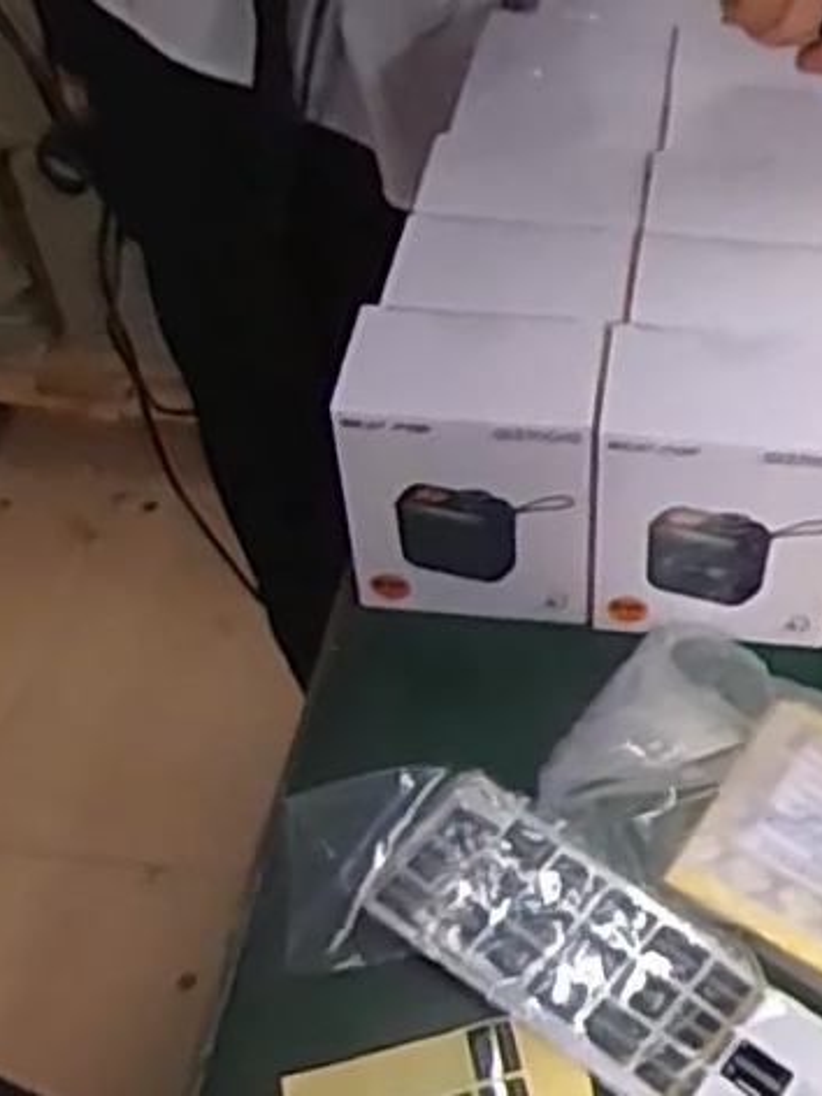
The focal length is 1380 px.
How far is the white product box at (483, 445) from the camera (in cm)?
56.4
